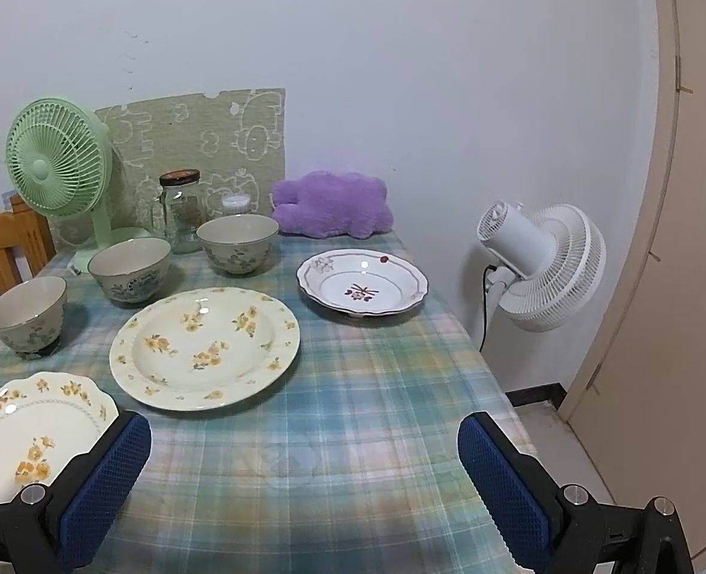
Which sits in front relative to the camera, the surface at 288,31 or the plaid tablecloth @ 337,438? plaid tablecloth @ 337,438
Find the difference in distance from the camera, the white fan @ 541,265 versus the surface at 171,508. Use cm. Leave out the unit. 45.7
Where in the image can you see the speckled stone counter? No speckled stone counter visible.
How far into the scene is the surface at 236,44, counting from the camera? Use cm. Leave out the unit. 55.6
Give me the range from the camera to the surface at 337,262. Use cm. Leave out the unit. 55.2
